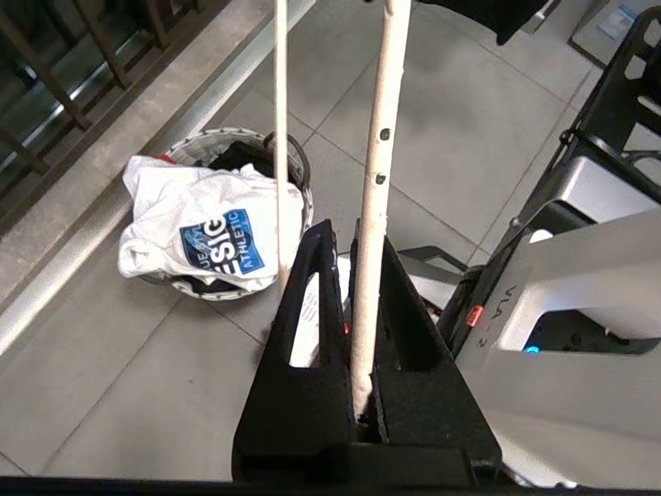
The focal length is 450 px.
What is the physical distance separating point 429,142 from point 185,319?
903mm

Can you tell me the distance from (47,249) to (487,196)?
1209mm

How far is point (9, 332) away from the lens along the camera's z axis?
1.04 meters

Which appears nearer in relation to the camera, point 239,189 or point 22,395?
point 239,189

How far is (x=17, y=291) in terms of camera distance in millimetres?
912

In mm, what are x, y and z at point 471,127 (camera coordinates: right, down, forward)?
(445, -382, 1460)

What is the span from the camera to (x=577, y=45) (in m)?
1.58

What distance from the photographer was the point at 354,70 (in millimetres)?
1444

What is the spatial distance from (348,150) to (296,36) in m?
0.40

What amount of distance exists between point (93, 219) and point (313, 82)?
77.5cm

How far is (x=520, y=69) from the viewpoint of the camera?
1.53 metres

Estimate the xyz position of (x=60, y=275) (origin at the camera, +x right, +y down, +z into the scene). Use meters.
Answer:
(-0.680, 0.070, 1.084)

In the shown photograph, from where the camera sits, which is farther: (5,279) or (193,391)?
(193,391)

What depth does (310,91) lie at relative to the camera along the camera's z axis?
55.17 inches

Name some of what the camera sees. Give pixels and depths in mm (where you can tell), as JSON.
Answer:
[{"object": "cream-white hanger", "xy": [374, 171]}, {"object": "round laundry basket", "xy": [205, 138], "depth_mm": 971}, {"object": "garment", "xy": [192, 220], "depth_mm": 879}]

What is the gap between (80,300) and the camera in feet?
3.79

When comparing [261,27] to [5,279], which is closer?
[5,279]

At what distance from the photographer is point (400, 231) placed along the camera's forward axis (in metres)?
1.35
